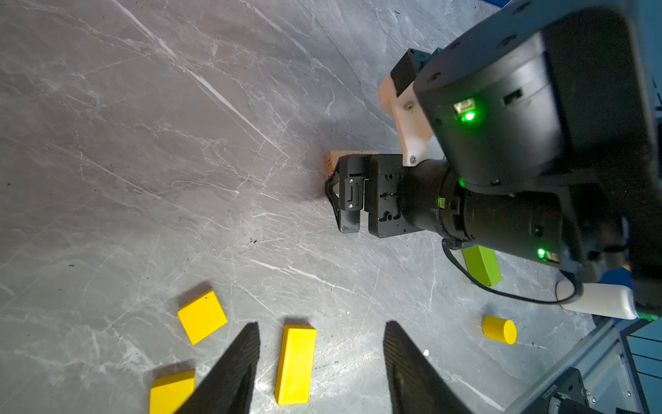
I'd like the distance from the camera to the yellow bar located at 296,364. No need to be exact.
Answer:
approx. 223mm
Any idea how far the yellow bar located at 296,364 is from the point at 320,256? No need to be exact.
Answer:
approx. 100mm
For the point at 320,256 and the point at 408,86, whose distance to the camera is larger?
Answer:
the point at 320,256
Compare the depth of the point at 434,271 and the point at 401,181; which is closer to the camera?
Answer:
the point at 401,181
